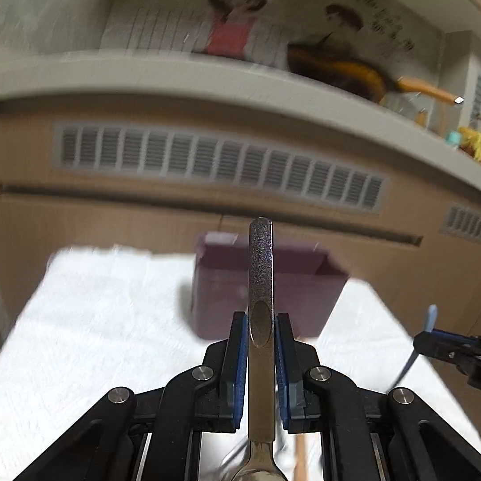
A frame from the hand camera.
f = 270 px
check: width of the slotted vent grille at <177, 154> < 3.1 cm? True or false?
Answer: false
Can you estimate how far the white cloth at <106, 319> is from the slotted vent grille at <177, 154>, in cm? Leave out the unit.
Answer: 25.4
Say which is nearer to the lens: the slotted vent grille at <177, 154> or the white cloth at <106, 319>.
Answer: white cloth
